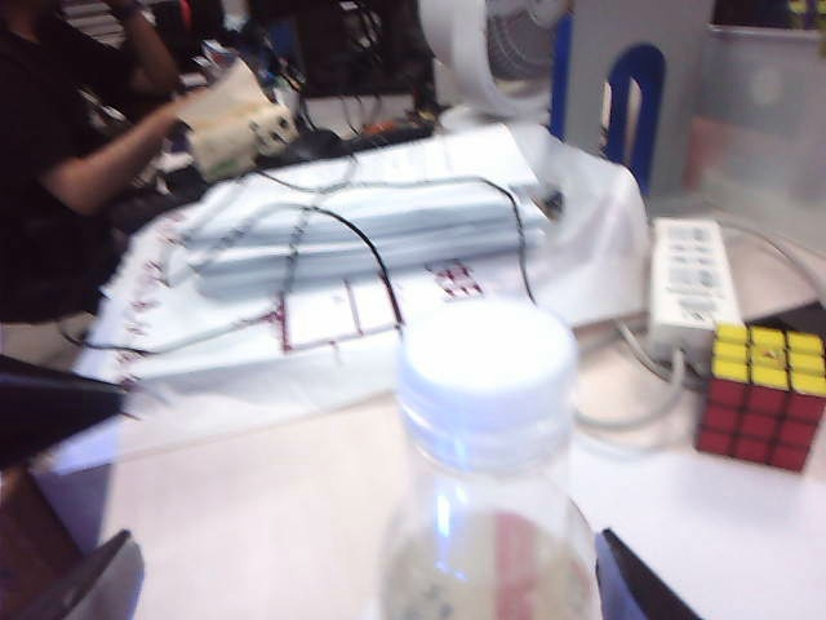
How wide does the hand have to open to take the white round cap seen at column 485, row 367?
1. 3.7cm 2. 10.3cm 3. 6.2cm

1.

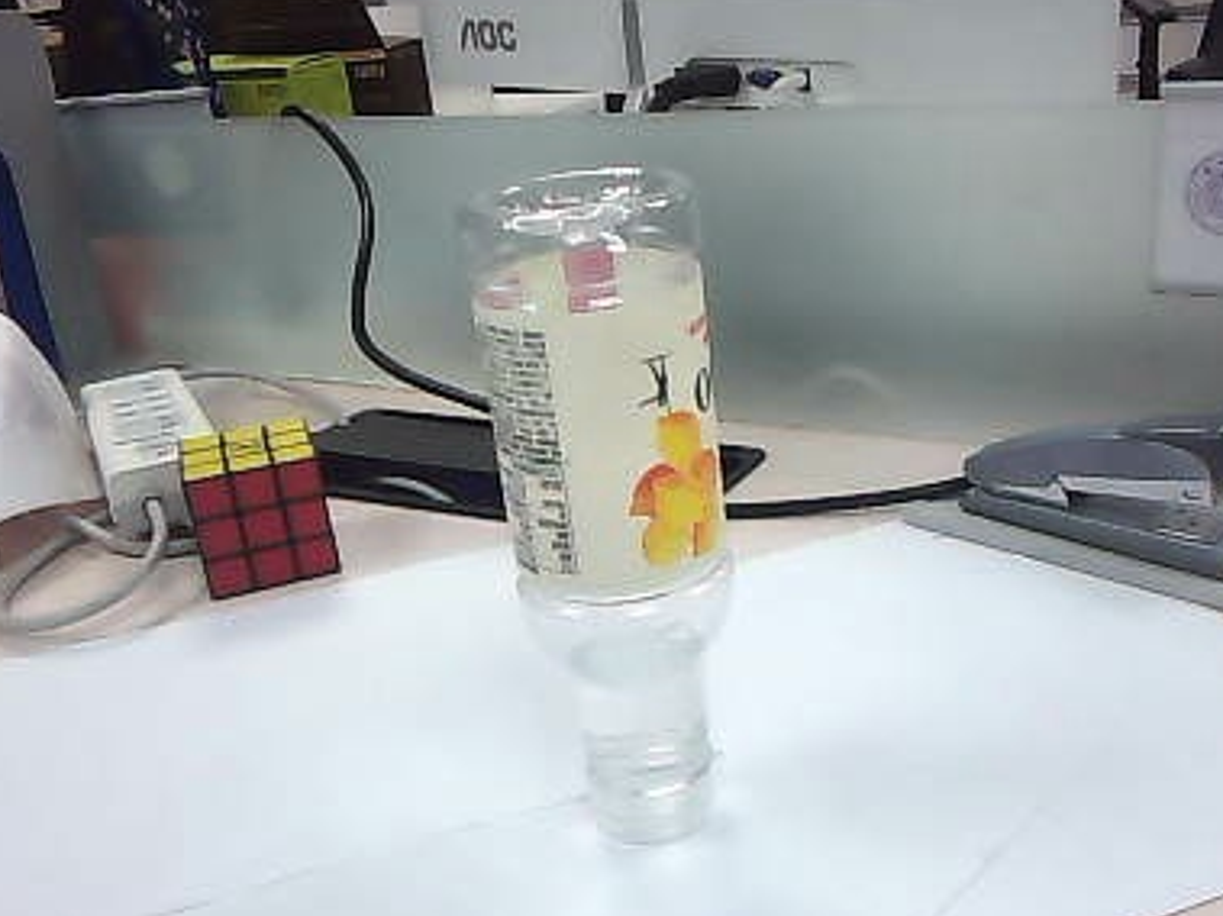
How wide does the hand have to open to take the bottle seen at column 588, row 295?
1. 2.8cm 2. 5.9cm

2.

